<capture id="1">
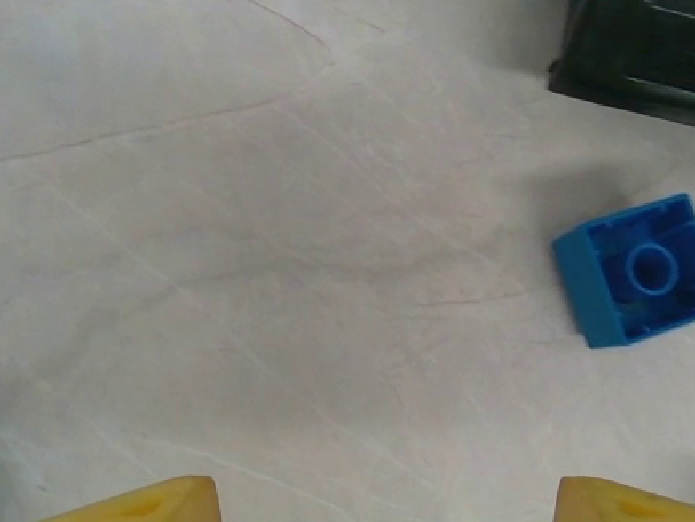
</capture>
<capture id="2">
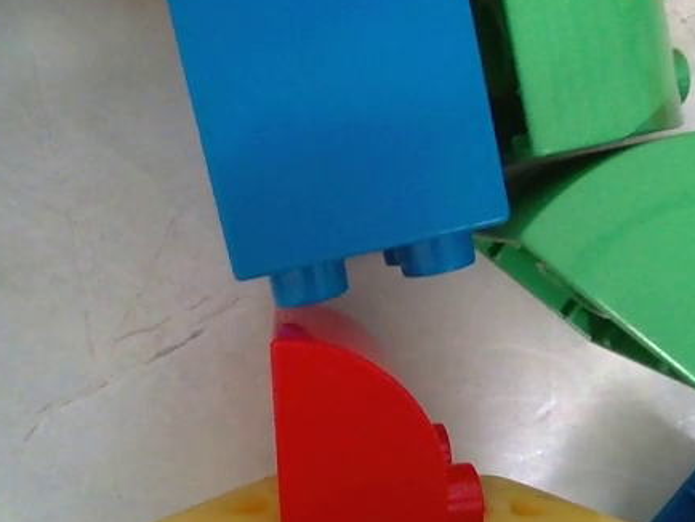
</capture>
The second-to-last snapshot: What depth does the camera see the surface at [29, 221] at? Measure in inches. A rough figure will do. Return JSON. {"answer_in": 6}
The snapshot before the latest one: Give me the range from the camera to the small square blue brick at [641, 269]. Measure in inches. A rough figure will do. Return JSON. {"answer_in": 6}
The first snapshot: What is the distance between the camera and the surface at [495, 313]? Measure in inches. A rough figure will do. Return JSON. {"answer_in": 7}
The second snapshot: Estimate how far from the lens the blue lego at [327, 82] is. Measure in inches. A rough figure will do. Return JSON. {"answer_in": 3}
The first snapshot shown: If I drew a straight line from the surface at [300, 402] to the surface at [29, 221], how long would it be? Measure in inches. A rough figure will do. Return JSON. {"answer_in": 3}
